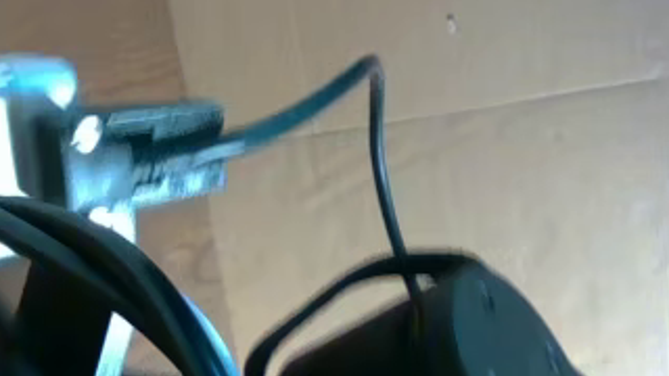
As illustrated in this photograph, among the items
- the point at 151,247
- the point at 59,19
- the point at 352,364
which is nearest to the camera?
the point at 352,364

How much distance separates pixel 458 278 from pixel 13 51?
20.60 inches

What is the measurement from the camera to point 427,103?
900 millimetres

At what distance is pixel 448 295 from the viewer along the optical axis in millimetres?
162

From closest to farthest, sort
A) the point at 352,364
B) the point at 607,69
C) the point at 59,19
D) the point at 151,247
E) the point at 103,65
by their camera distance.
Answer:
the point at 352,364
the point at 59,19
the point at 103,65
the point at 151,247
the point at 607,69

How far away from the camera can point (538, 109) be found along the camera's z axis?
886 mm

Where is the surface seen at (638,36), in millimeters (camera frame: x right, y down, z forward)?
(358, -181, 857)

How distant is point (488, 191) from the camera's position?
35.91 inches

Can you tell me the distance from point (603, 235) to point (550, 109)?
174 mm

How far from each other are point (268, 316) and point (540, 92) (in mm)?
475

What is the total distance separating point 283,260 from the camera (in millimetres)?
963

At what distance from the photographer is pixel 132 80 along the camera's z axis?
780 millimetres

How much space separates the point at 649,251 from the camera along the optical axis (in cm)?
90.6

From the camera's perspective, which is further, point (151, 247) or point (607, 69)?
point (607, 69)

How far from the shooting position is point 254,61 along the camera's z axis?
0.917 m

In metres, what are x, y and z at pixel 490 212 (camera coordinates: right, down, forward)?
(0.199, 0.031, 0.917)

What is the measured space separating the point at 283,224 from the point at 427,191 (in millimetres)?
202

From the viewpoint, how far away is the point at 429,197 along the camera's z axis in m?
0.922

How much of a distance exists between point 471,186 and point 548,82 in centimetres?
16.0

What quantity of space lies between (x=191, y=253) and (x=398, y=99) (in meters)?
0.339

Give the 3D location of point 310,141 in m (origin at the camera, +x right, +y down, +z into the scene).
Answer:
(-0.035, -0.064, 0.926)

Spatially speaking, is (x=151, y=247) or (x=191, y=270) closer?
(x=151, y=247)

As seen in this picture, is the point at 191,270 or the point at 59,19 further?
the point at 191,270
